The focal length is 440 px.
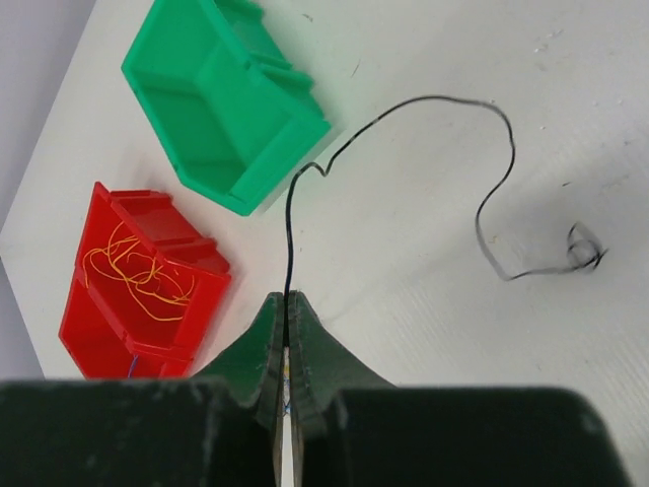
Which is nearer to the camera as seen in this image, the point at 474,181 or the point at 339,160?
the point at 474,181

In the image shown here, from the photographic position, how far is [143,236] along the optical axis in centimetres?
40.9

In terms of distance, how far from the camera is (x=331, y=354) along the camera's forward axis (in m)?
0.090

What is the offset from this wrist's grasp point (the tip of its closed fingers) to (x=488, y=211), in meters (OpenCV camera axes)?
(0.127, -0.040, 0.163)

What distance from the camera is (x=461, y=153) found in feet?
1.037

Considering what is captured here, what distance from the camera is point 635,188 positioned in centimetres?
26.5

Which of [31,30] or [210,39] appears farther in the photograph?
[31,30]

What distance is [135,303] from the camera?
1.597 feet

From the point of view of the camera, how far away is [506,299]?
0.313 m

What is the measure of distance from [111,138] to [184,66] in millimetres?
205

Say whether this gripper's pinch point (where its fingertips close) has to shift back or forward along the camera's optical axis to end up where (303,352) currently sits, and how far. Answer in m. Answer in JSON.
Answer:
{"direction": "back", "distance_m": 0.058}

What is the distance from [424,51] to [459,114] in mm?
54

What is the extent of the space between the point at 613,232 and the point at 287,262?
25.4cm

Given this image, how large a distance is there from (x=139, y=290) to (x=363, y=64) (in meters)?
0.348

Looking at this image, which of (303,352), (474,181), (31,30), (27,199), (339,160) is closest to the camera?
(303,352)

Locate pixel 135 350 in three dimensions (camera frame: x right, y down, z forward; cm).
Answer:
(-20.1, 11.3, 44.5)

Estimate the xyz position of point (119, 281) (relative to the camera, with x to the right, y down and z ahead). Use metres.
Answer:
(-0.243, 0.044, 0.494)

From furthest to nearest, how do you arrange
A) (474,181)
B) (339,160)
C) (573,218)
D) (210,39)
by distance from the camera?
(210,39) > (339,160) > (474,181) > (573,218)

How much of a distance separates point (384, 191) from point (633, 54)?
0.559 ft

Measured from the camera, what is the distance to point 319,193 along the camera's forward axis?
1.271 feet

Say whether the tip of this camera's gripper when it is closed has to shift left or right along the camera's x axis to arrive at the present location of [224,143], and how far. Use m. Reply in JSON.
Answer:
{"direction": "left", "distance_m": 0.086}

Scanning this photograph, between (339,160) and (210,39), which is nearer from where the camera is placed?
(339,160)

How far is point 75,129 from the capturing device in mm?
614

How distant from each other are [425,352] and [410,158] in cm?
15.2

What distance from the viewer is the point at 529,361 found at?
1.016ft

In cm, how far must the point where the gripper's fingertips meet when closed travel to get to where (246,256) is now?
30.4

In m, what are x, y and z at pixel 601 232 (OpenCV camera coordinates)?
(0.168, -0.007, 0.277)
